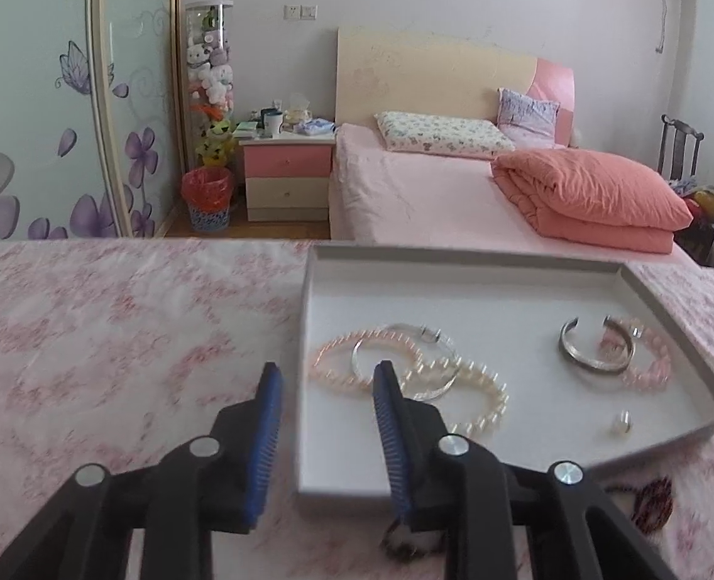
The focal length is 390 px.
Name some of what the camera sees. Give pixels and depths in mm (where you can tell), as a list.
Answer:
- silver cuff (590, 354): 271 mm
- floral-clothed bench (78, 347): 232 mm
- small ring (622, 423)
- grey tray (634, 297): 318 mm

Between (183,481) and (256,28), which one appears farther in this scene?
(256,28)

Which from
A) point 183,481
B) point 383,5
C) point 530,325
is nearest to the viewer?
point 183,481

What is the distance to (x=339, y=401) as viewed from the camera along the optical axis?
0.225 metres

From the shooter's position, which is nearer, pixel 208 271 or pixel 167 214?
pixel 208 271

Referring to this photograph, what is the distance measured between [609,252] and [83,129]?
1836 millimetres

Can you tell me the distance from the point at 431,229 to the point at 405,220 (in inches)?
3.30

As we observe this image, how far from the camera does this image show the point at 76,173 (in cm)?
100.3

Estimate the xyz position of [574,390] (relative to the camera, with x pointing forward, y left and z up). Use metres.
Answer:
(0.241, -0.158, -0.073)

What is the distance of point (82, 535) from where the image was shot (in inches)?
1.76

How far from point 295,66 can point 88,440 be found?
2116mm

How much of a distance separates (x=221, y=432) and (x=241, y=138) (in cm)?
186.0

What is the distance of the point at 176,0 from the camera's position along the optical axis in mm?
1460

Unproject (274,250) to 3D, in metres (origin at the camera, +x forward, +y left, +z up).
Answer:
(0.364, 0.079, 0.038)

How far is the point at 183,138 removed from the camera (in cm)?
197.5

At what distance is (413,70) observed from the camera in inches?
72.24

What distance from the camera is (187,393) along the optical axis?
0.218 m

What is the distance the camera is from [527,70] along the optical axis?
6.093 feet
